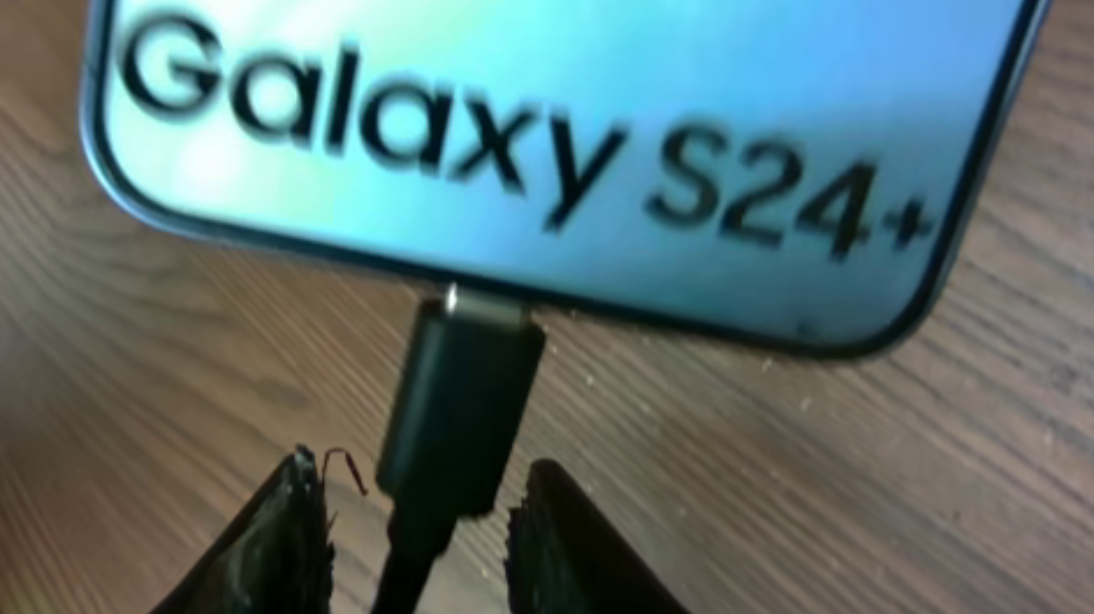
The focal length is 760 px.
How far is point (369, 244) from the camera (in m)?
0.06
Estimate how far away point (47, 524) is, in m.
0.31
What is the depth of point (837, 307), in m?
0.06
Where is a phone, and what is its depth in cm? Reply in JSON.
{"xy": [580, 56], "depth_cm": 5.7}
